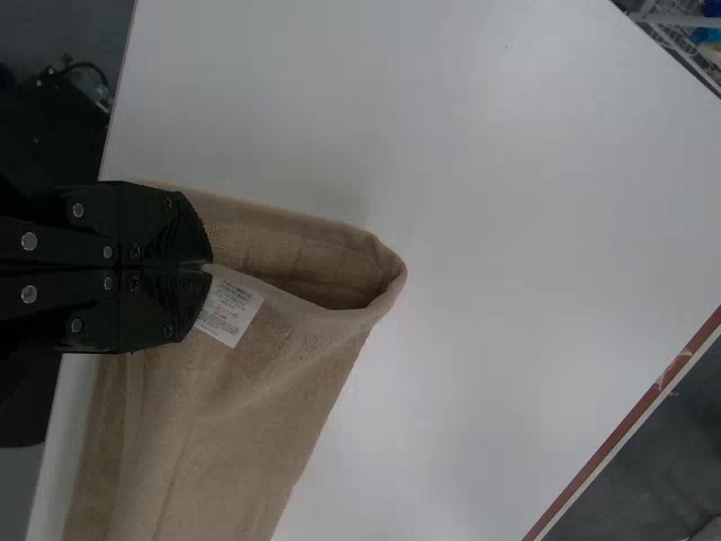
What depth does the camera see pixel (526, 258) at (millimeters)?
Around 333 mm.
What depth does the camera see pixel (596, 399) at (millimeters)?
Around 496 mm.
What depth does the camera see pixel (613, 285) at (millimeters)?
Around 393 mm.
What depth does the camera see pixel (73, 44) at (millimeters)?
Around 747 mm.
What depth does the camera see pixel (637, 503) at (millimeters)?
Around 3652 mm.
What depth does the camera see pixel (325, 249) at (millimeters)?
Around 259 mm.
